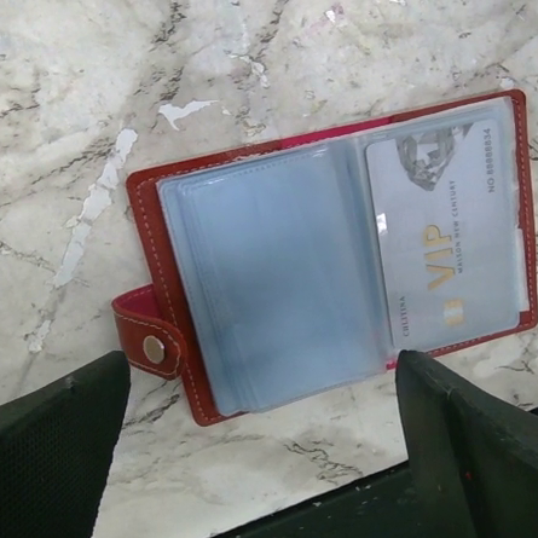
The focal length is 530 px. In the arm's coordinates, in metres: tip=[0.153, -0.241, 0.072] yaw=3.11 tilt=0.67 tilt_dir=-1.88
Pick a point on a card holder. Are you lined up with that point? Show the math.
Card holder: at (337, 238)
Where the gripper would land if it went straight down: (238, 314)
Gap right in the image ~ 0.038 m
Gap up in the image ~ 0.027 m
Image right, in the arm's axes = (cos(yaw), sin(yaw)) = (cos(3.11), sin(3.11)) = (-1.000, 0.032)
Image up, in the arm's axes = (-sin(yaw), cos(yaw)) = (-0.032, -1.000)
Move = gap right * image right + gap up * image up = 0.038 * (-1.000, 0.032) + 0.027 * (-0.032, -1.000) = (-0.039, -0.026) m
Target = tip + move = (0.153, -0.241) + (-0.039, -0.026) = (0.114, -0.267) m
Length of the move = sqrt((-0.039)**2 + (-0.026)**2) = 0.047 m
Lined up (within 0.02 m)? 0.047 >= 0.02, so no
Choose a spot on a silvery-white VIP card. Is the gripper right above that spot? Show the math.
Silvery-white VIP card: at (441, 178)
Where the gripper would land if it went straight down: (238, 314)
Gap right in the image ~ 0.080 m
Gap up in the image ~ 0.050 m
Image right, in the arm's axes = (cos(yaw), sin(yaw)) = (cos(3.11), sin(3.11)) = (-1.000, 0.032)
Image up, in the arm's axes = (-sin(yaw), cos(yaw)) = (-0.032, -1.000)
Move = gap right * image right + gap up * image up = 0.080 * (-1.000, 0.032) + 0.050 * (-0.032, -1.000) = (-0.082, -0.047) m
Target = tip + move = (0.153, -0.241) + (-0.082, -0.047) = (0.071, -0.288) m
Length of the move = sqrt((-0.082)**2 + (-0.047)**2) = 0.095 m
Lined up (within 0.02 m)? 0.095 >= 0.02, so no
